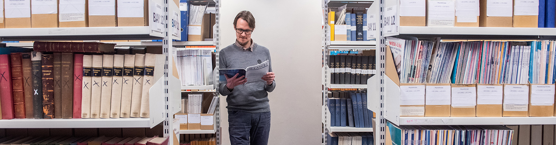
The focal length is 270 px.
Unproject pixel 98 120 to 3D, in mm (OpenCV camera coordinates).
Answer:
(-675, 178, 1008)

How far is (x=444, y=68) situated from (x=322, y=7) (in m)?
1.26

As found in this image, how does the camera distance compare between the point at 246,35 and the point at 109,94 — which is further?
the point at 246,35

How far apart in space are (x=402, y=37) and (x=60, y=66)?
1.44 metres

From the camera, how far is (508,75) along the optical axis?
3.73ft

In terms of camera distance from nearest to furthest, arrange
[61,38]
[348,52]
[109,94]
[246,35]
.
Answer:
[109,94]
[61,38]
[246,35]
[348,52]

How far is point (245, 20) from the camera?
1913mm

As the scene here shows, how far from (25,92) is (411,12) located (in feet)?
5.03

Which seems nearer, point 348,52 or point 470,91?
point 470,91

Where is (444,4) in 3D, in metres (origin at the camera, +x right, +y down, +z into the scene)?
(0.67, -0.28, 1.08)

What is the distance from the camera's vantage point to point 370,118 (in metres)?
2.23

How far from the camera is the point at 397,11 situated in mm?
1052

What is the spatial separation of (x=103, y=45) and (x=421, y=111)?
1284 millimetres

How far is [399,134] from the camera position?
3.61ft

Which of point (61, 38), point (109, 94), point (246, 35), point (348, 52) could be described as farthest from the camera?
point (348, 52)

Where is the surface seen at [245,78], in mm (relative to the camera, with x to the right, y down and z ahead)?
(-210, 41, 1742)

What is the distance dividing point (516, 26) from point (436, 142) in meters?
0.59

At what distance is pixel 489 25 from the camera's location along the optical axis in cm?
110

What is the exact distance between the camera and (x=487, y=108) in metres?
1.11

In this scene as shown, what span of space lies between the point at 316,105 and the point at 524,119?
2.09 metres

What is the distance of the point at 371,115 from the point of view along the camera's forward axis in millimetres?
2219

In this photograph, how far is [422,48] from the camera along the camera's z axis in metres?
1.11

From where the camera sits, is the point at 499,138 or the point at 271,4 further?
the point at 271,4
